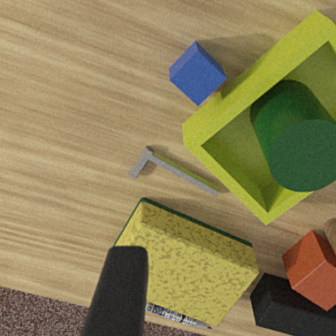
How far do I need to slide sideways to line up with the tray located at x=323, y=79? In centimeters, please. right 7.1
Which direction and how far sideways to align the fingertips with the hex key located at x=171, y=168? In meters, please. left 0.038
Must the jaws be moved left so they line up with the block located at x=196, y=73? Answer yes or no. yes
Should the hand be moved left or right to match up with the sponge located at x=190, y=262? left
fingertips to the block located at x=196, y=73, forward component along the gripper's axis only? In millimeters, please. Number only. 214
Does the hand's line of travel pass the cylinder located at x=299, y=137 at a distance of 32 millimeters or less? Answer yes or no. no
